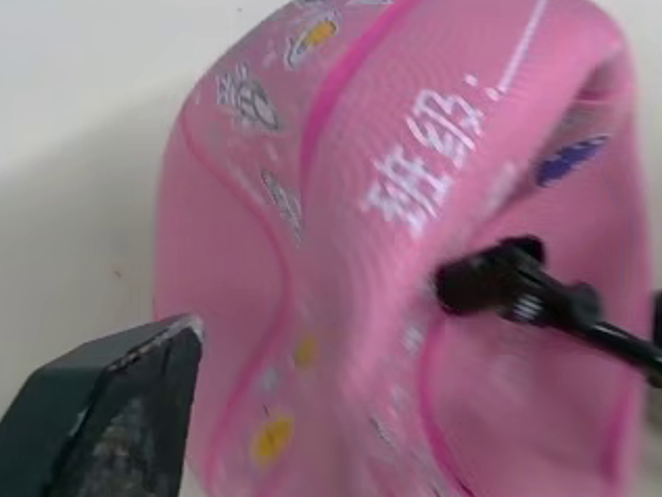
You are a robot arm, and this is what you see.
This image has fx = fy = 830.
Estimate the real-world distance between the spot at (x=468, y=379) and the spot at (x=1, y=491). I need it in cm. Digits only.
16

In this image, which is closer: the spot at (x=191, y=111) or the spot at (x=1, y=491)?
spot at (x=1, y=491)

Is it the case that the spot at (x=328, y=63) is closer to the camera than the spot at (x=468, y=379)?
Yes

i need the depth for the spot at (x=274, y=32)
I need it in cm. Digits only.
18

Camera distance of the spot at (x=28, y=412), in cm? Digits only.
7

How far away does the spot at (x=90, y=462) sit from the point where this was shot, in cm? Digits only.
7

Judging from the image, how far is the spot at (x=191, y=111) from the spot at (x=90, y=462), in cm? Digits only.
12

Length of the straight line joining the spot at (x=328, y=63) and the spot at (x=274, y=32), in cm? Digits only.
2

